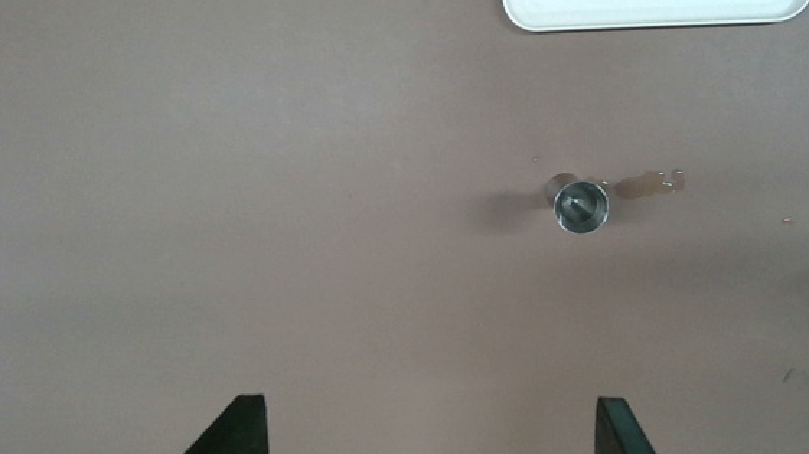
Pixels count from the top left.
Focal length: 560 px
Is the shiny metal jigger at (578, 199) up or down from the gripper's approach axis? Up
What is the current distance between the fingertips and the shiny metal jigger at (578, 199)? Around 36.3 cm
